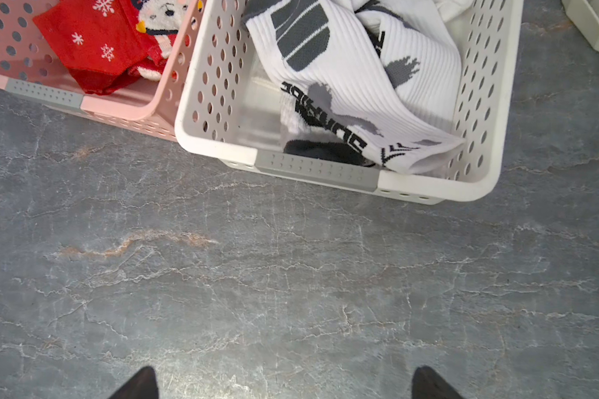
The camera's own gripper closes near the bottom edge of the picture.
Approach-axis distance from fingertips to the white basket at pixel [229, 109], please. 22.4 centimetres.
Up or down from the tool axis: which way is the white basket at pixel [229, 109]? Up.
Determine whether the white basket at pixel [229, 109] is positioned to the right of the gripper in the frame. no
